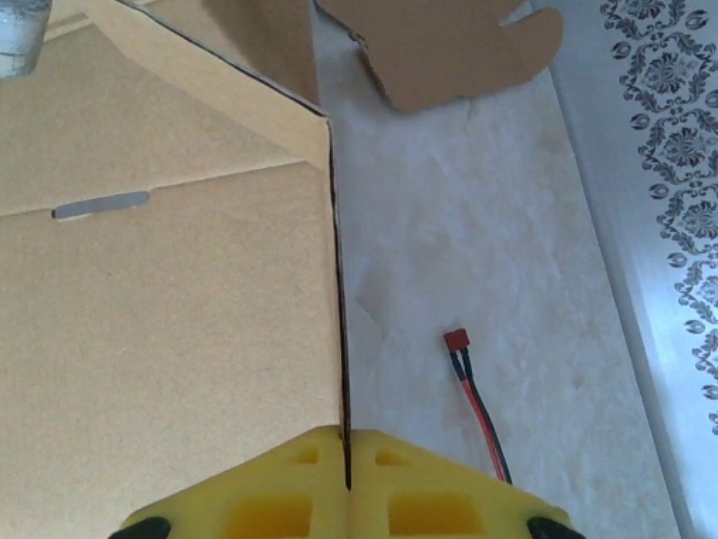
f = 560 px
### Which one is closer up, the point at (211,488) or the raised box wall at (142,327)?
The point at (211,488)

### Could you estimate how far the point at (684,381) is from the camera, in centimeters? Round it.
50 cm

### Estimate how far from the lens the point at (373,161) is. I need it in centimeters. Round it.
33 cm

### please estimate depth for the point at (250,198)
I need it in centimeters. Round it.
14 cm

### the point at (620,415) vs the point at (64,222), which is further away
The point at (620,415)

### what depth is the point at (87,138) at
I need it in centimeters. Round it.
16 cm

